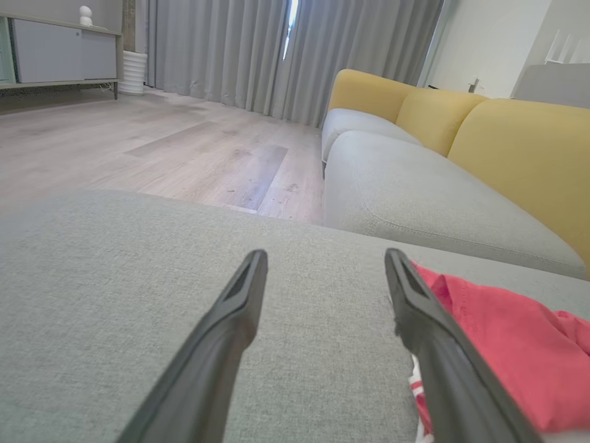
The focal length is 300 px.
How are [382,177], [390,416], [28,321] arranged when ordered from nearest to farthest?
[390,416] → [28,321] → [382,177]

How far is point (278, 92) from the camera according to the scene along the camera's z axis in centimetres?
348.2

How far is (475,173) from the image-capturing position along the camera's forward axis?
4.044ft

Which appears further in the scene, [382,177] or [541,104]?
[541,104]

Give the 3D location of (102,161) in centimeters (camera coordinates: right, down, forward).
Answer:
(-85.1, -26.5, 140.7)

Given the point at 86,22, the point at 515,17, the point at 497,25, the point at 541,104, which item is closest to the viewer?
the point at 541,104

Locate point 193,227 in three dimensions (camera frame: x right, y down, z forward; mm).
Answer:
(-110, 7, 341)

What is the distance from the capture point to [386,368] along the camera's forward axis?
19.9cm

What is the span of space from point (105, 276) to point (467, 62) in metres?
2.74

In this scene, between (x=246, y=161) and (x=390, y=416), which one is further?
(x=246, y=161)

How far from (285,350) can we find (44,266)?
0.663ft

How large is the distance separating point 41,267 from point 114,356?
0.391ft

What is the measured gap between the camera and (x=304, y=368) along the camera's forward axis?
19.1 centimetres

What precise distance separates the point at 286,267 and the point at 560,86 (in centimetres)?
168.5

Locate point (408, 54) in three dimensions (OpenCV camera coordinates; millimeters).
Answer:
(1230, -1819, 3206)

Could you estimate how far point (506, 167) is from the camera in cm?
103.4

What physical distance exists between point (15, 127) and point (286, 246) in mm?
1915

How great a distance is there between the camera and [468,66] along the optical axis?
2154 mm

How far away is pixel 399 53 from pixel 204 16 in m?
2.09

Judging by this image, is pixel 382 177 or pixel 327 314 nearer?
pixel 327 314

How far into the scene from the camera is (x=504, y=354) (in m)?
0.18

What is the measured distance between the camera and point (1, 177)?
1.10 metres

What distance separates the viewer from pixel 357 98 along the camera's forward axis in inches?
103.52
